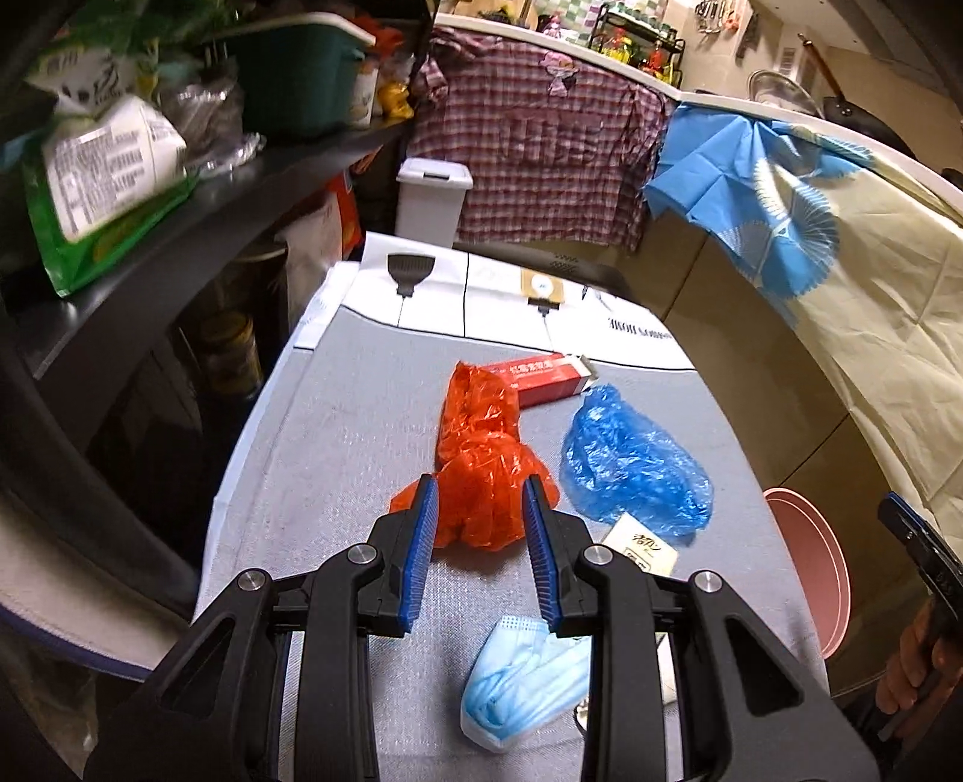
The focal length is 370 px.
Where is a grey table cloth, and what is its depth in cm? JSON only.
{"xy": [337, 450], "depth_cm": 23.6}
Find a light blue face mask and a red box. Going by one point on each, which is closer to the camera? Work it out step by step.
Light blue face mask: pixel (517, 679), depth ~ 14.4 cm
Red box: pixel (542, 376), depth ~ 31.6 cm
Depths: 14.4 < 31.6
Answer: light blue face mask
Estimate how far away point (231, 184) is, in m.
0.185
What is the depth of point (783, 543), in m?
0.246
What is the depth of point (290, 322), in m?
0.516
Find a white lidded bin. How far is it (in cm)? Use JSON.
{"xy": [429, 199], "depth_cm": 84.6}
